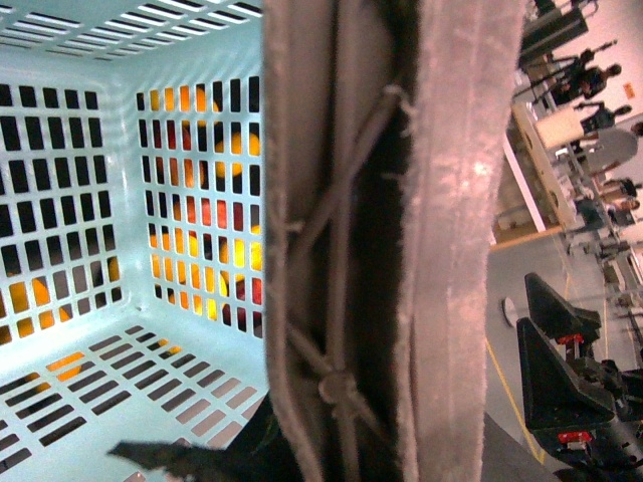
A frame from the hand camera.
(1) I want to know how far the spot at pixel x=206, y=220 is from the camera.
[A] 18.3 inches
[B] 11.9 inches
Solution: B
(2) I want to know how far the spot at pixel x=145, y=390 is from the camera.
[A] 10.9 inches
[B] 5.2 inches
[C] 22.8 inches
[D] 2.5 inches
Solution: A
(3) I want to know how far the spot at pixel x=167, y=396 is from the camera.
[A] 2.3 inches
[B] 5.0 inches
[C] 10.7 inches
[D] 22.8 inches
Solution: C
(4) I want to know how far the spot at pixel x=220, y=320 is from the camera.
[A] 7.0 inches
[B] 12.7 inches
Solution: B
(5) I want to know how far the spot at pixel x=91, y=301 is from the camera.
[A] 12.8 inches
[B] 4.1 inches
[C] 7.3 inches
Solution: A
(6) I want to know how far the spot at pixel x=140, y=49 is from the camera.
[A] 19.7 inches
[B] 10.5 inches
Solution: B
